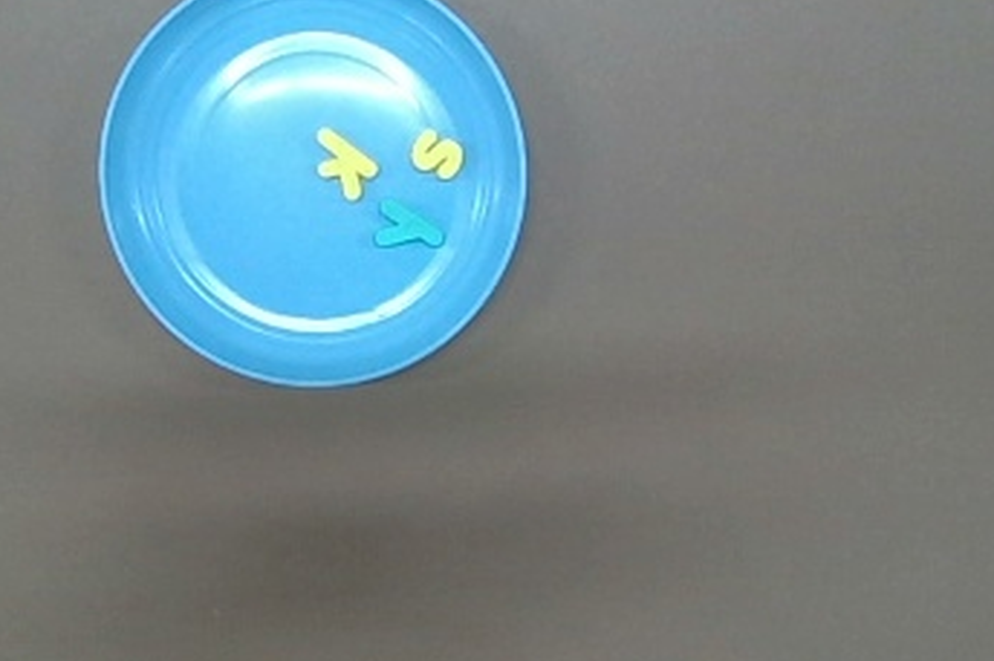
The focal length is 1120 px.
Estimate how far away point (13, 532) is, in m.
0.566
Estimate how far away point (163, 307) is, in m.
0.528
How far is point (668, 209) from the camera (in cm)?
54.7
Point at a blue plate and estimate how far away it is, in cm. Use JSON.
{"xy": [316, 183], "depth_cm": 53.5}
